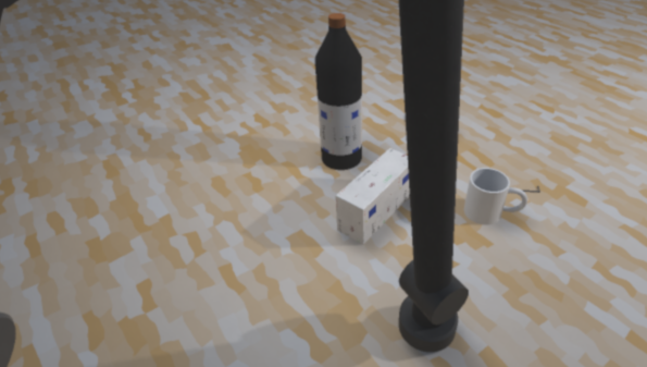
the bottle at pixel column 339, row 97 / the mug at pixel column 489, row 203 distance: 33.0 centimeters
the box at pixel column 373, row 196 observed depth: 76.0 centimeters
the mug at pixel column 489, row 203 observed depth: 77.7 centimeters
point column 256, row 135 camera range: 106.7 centimeters
